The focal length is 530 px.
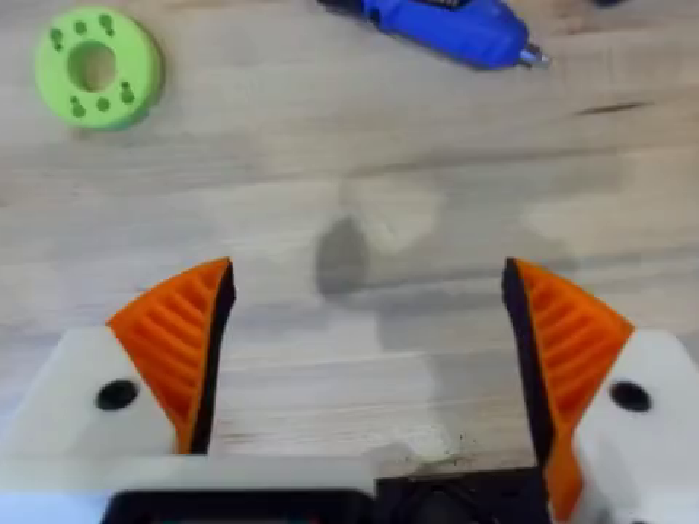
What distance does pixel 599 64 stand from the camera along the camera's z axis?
15.42 inches

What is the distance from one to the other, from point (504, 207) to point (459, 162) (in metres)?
0.049

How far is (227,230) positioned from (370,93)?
0.501 ft

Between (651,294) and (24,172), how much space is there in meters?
0.498

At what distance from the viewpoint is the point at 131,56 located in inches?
15.38

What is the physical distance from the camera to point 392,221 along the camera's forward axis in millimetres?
411

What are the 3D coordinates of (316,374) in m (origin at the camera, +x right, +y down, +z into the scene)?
(-0.026, 0.090, 0.425)

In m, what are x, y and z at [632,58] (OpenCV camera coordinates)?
(0.213, -0.153, 0.390)

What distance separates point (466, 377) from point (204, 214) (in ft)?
0.794

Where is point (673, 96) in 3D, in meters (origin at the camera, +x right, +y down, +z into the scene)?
(0.244, -0.125, 0.391)

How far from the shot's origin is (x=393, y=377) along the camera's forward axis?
0.422 m

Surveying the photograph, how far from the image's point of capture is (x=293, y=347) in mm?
424

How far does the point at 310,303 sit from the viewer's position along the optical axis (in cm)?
42.0

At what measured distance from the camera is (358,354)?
16.61 inches

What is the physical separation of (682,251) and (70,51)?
0.482m

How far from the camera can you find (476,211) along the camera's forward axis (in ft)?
1.334

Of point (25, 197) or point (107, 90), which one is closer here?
point (107, 90)

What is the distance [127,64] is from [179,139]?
0.204 ft

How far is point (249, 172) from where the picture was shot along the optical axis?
0.414 m

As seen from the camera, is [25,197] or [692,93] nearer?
[692,93]
